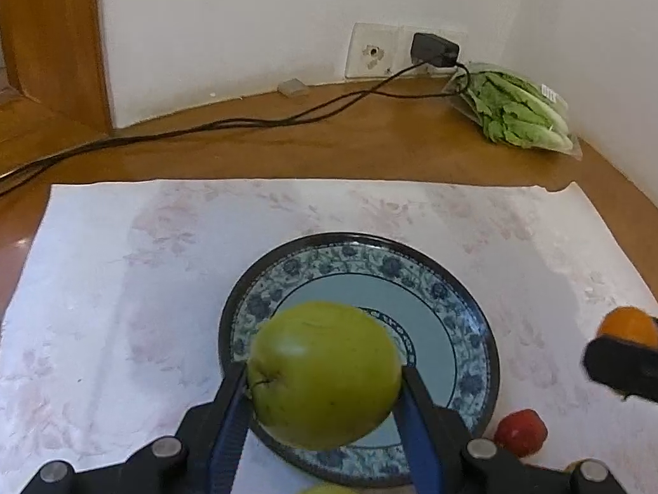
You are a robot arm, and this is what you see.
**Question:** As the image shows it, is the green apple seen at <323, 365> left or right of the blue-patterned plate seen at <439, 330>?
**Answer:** Left.

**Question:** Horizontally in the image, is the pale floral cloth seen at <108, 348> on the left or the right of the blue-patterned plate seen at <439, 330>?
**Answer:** Left.

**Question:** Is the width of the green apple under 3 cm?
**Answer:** Nope.

